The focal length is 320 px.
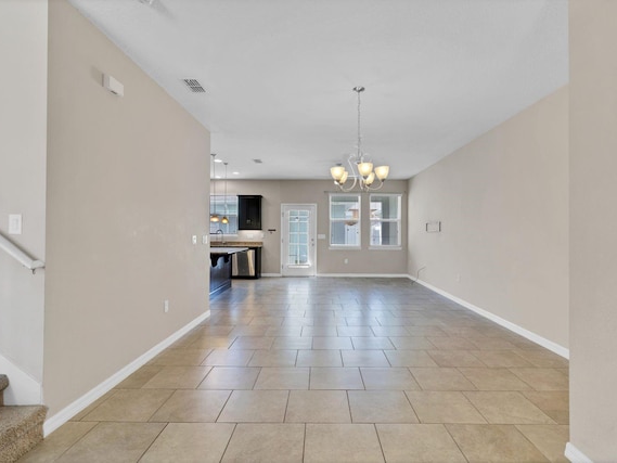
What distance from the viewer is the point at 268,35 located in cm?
239

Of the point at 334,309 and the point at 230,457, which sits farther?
the point at 334,309

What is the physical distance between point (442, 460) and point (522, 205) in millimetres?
3097

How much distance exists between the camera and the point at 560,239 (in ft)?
10.3

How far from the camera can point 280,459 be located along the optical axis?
1724 millimetres

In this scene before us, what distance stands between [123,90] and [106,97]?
21 cm

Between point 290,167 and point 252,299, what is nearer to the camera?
point 252,299

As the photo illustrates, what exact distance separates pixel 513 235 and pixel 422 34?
2717 mm

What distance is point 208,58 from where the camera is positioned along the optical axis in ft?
8.92

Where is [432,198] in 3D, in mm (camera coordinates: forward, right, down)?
(6807, 2619, -687)

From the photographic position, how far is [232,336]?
146 inches

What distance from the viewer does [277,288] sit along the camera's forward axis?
6.92 m

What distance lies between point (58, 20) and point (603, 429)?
3.69 m

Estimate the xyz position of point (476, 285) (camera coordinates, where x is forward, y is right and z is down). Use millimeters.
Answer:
(4835, 2535, 817)

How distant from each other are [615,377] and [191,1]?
3059 mm

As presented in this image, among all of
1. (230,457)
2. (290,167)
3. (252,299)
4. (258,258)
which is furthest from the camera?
(258,258)

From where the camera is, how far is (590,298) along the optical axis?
1557 mm

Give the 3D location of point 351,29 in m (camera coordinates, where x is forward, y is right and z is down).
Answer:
(2.31, 0.31, -1.44)

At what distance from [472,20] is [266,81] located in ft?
5.85

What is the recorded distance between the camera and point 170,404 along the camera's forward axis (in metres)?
2.28

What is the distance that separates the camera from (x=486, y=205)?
4.54 m

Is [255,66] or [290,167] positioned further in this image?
[290,167]

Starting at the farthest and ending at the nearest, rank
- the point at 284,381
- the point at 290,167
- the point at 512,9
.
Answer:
the point at 290,167 > the point at 284,381 > the point at 512,9
